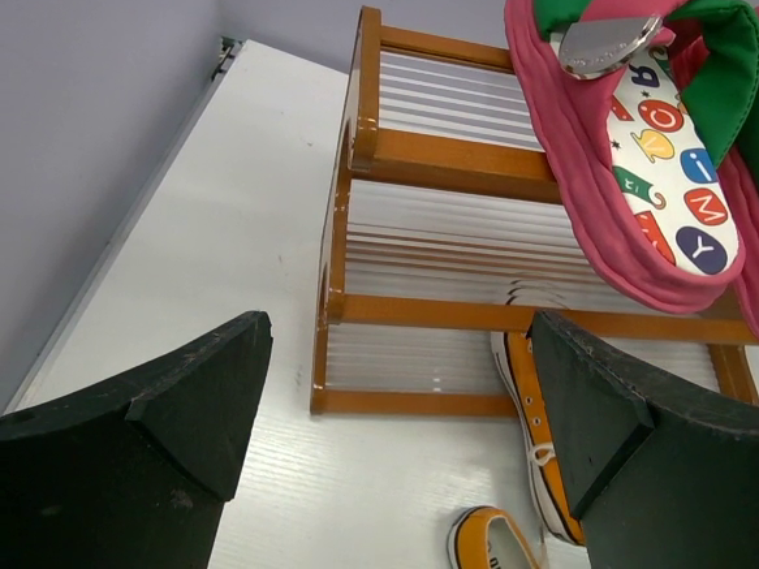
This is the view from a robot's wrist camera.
> Switching this landscape shot to portrait by rotating it 90 degrees to the left, is the orange shoe seen at <487, 539> above or below the pink shoe seen at <632, 164>?
Below
> If the camera's near clipping plane were pushed steadily outward, which of the orange shoe seen at <487, 539> or the pink shoe seen at <632, 164> would get clipped first?
The pink shoe
> Suppose a straight sweep across the picture passes the orange shoe seen at <487, 539> and then the pink shoe seen at <632, 164>. Does it end on the right or left side?
Right
> Starting at the camera, which would the arm touch after the longer straight move, the orange shoe seen at <487, 539> or the pink shoe seen at <632, 164>?
The orange shoe
